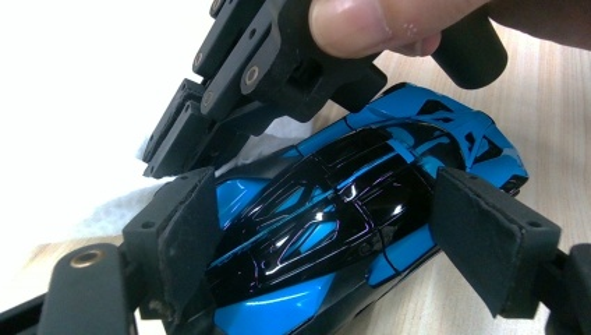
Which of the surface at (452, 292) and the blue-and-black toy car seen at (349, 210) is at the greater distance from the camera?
surface at (452, 292)
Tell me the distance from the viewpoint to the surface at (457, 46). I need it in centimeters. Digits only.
11.3
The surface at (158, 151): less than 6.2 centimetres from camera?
no
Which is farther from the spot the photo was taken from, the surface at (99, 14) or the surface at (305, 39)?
surface at (99, 14)
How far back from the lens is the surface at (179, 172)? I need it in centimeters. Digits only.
10.3
